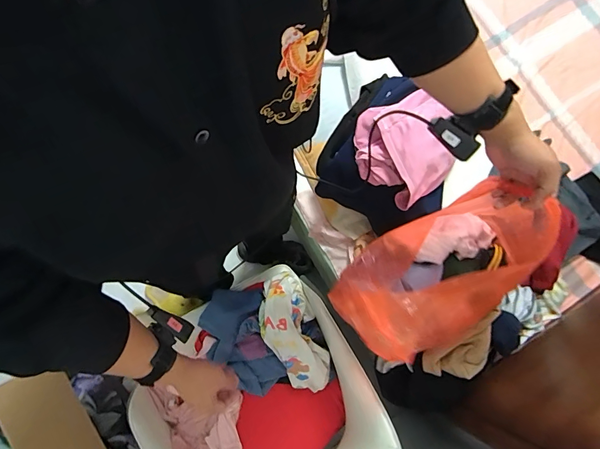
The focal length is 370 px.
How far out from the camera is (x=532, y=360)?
0.818 meters

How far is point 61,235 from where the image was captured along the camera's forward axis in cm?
24.3

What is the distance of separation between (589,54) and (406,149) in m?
0.817

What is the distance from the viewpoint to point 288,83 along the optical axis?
269mm

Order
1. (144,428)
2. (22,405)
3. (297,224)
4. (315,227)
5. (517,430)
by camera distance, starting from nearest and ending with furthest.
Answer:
(517,430) → (22,405) → (144,428) → (315,227) → (297,224)

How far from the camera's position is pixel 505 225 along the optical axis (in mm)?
711

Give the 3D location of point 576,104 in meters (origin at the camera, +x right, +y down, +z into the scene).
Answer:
(0.784, -0.341, 1.058)

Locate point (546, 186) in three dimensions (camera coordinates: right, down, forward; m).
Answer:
(0.309, -0.047, 0.467)

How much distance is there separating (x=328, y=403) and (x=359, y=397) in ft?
0.429

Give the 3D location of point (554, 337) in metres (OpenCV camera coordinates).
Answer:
(0.594, 0.264, 0.870)

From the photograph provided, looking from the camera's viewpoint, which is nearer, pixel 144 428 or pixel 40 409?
pixel 40 409

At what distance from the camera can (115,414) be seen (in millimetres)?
1117

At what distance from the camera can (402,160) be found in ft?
2.363

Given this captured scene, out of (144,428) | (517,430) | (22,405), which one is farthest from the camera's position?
(144,428)

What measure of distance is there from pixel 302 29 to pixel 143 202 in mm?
162

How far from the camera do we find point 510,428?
61.7 centimetres

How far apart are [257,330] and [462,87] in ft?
2.114

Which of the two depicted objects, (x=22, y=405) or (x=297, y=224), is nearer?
(x=22, y=405)

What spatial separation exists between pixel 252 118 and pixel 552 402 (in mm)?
718

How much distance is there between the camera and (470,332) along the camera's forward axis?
757mm

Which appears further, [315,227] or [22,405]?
[315,227]

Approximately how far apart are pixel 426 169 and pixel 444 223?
115 millimetres

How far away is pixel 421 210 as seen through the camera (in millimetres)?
796
